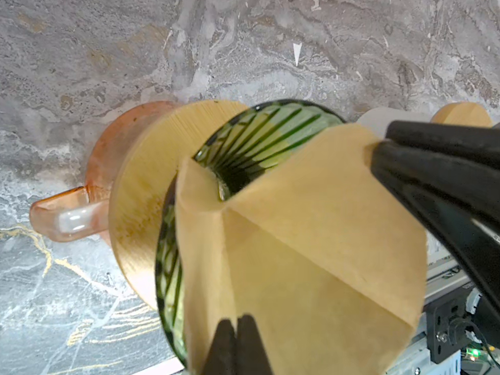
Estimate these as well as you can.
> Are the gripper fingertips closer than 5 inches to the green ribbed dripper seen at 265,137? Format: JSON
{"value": true}
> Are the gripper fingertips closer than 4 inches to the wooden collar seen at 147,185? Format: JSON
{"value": true}
